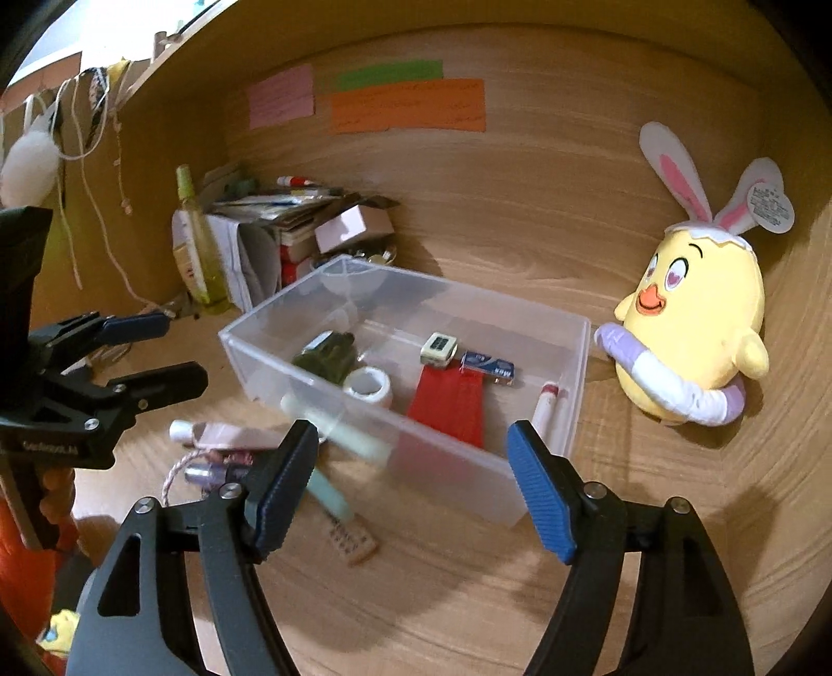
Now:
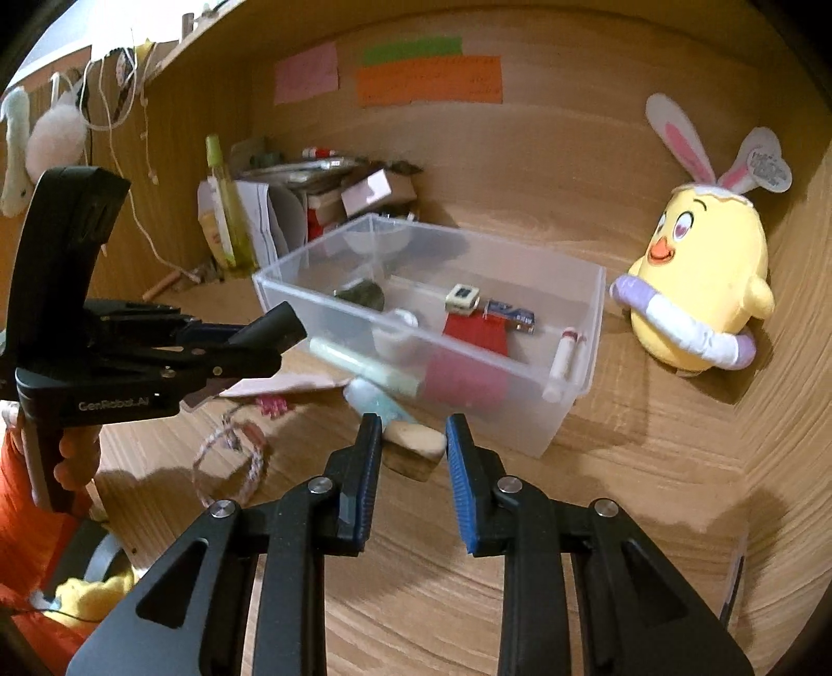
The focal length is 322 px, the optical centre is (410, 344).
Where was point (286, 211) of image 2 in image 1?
[257, 249]
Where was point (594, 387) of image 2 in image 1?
[574, 446]
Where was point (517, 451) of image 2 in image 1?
[489, 521]
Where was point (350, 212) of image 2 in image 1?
[324, 250]
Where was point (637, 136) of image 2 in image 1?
[629, 167]
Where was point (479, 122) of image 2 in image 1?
[460, 152]
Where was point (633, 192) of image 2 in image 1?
[622, 227]
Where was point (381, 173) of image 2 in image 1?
[355, 209]
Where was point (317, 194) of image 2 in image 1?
[289, 230]
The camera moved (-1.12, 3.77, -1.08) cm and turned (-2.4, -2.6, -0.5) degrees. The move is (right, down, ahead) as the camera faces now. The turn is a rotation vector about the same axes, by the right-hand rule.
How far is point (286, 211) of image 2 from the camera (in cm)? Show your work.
Same point in image 1: (257, 249)
Lens distortion: too large to triangulate
Estimated depth ≈ 36.2 cm
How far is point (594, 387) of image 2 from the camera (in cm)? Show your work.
Same point in image 1: (574, 446)
Lens distortion: too large to triangulate
Estimated depth ≈ 23.5 cm
